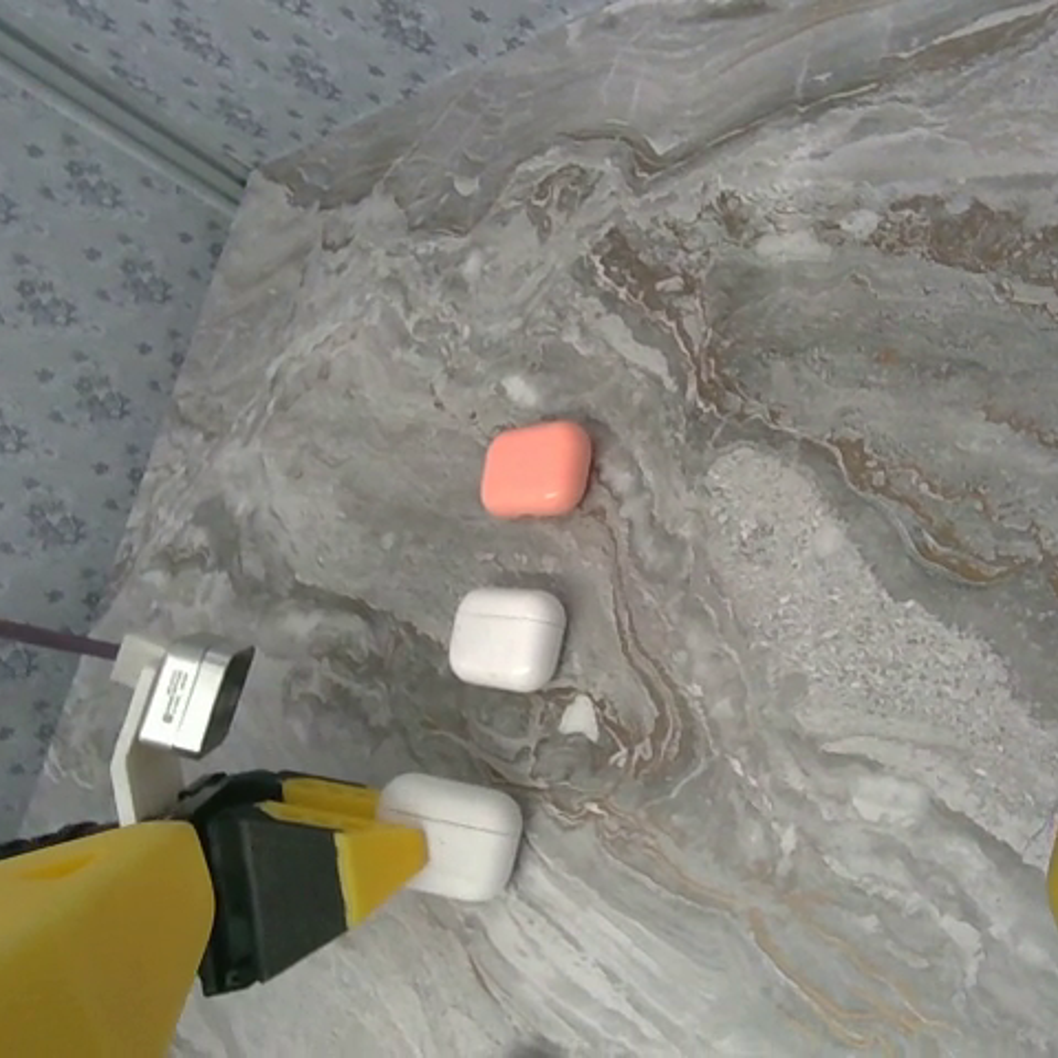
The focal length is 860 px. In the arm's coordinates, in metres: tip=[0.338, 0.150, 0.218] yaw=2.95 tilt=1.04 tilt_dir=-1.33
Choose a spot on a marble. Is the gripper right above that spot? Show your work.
Marble: at (918, 303)
Going straight down, the gripper lands at: (1047, 902)
Offset right in the image ≈ -0.001 m
Offset up in the image ≈ 0.208 m
Image right, in the arm's axes = (cos(yaw), sin(yaw)) = (cos(2.95), sin(2.95)) = (-0.982, 0.190)
Image up, in the arm's axes = (-sin(yaw), cos(yaw)) = (-0.190, -0.982)
Move = offset right × image right + offset up × image up = -0.001 × (-0.982, 0.190) + 0.208 × (-0.190, -0.982) = (-0.039, -0.204) m
New position = tip + move = (0.338, 0.150) + (-0.039, -0.204) = (0.299, -0.054) m
Length of the move = √((-0.039)² + (-0.204)²) = 0.208 m
Lined up (within 0.02 m)? 0.208 ≥ 0.02, so no
